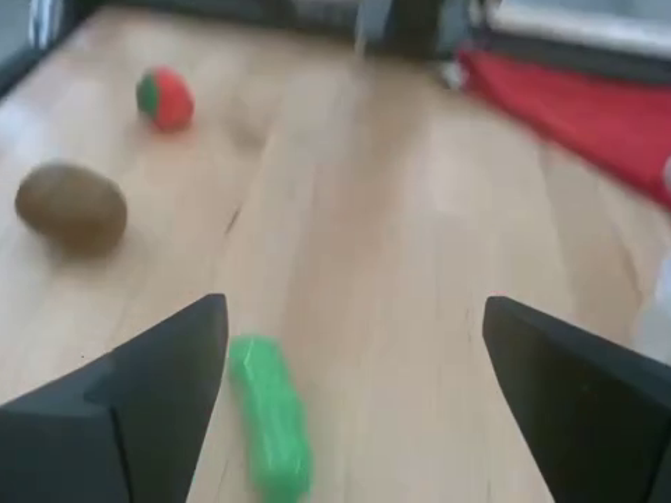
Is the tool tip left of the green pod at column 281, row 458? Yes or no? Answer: no
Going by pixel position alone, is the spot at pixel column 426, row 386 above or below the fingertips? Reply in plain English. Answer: In the picture, the spot at pixel column 426, row 386 is below the fingertips.
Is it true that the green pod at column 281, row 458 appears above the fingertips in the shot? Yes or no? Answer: No.
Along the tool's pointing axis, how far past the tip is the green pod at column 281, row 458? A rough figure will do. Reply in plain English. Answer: Only counting the approach direction, the green pod at column 281, row 458 is forward of the fingertip plane by 6 centimeters.
